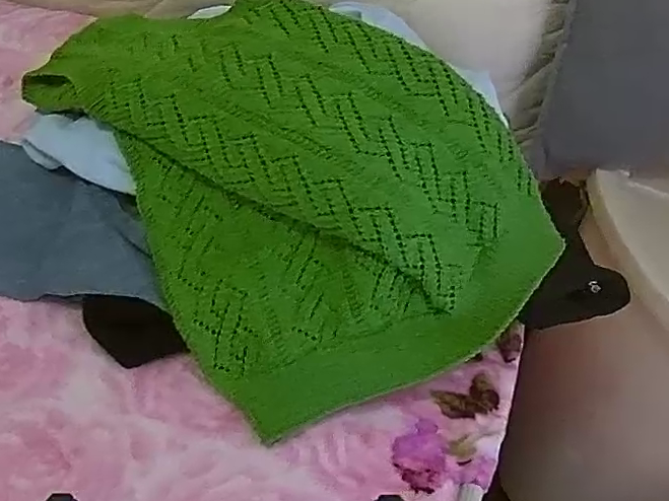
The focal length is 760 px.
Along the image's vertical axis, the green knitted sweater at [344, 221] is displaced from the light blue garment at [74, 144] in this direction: down.
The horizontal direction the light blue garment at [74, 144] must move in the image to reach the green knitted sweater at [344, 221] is right.
